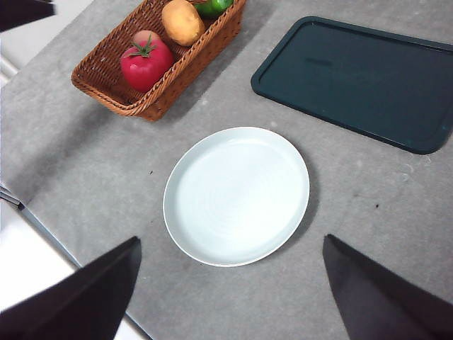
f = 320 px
**Within the frame, could more equal-width items be lined up side by side to the left of the tomato seen at (x=146, y=61) than to its right?**
no

**Is it false that the tomato seen at (x=146, y=61) sits right of the photo's centre?**
yes

